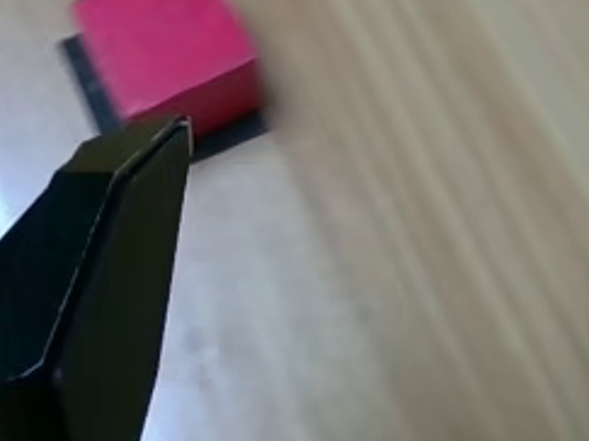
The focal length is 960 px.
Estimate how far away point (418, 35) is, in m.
0.315
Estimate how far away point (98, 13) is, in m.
0.263
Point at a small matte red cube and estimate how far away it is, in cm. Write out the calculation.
Pixel: (168, 47)
Edge pixels: (103, 83), (238, 21)
Apparent size = sqrt((238 - 103)^2 + (83 - 21)^2) = 149 px
True size ≈ 4.0 cm
Distance = focal length * true size / apparent size = 960 * 4.0 / 149 = 25.8 cm
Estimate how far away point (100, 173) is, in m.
0.104
